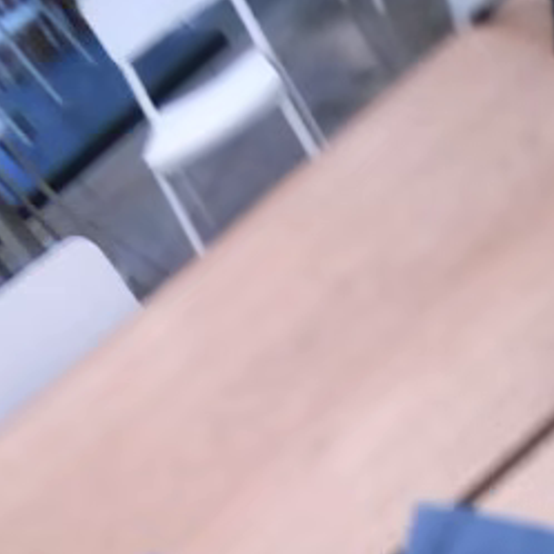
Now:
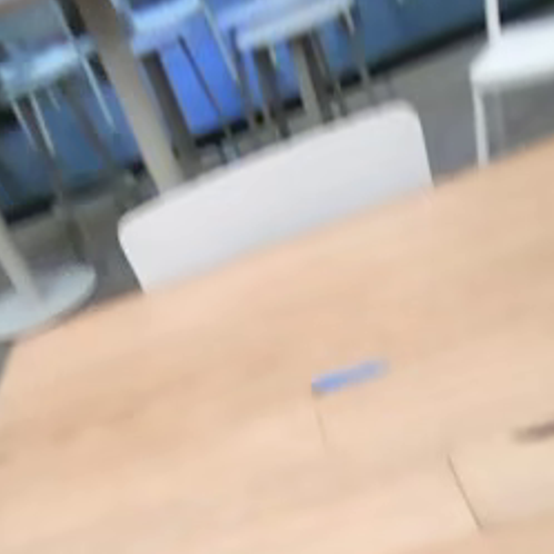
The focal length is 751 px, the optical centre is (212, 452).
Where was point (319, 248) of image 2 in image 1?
[48, 419]
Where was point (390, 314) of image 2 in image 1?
[143, 485]
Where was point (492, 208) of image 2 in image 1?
[205, 321]
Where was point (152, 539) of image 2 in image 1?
out of view
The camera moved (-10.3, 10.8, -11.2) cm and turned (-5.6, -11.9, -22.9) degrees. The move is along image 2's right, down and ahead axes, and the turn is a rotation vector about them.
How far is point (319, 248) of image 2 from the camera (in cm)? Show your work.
In image 1: (48, 419)
Lens distortion: small
Without the rotation = (48, 419) rotated by (5.6, 11.9, 22.9) degrees = (241, 318)
Disparity in x = 241 − 319 = -78 px
Pixels from centre = 241 − 212 = 29 px
Depth = (focal length × move right − pixels from centre × move ahead) / disparity = (751 × (-10.3) − 29 × (-11.2)) / (-78) = (-7735.3 − (-324.8)) / (-78) = -7410.5 / (-78) = 95.0 cm
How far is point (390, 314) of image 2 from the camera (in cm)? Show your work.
In image 1: (143, 485)
Lens distortion: small
Without the rotation = (143, 485) rotated by (5.6, 11.9, 22.9) degrees = (303, 415)
Disparity in y = 415 − 314 = 101 px
Pixels from centre = 415 − 452 = -37 px
Depth = (focal length × move down − pixels from centre × move ahead) / disparity = (751 × 10.8 − (-37) × (-11.2)) / 101 = (8110.8 − 414.4) / 101 = 7696.4 / 101 = 76.2 cm
